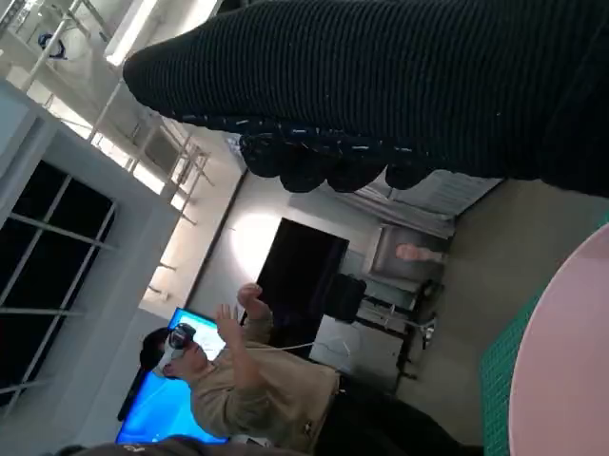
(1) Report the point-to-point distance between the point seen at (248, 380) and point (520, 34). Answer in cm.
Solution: Around 119.4 cm
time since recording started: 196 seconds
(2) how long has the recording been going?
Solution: it's been going for 196 seconds.
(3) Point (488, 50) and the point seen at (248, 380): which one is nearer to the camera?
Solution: Point (488, 50)
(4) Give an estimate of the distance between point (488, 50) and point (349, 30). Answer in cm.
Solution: Around 2.5 cm
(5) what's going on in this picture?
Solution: it's a tilted view of an indoor room with a dark ribbed gloved hand up close, a person in a headset raising their hands, and some screens behind them.
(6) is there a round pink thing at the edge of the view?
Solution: yes, there is
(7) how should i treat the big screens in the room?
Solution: gently, don't press or knock them
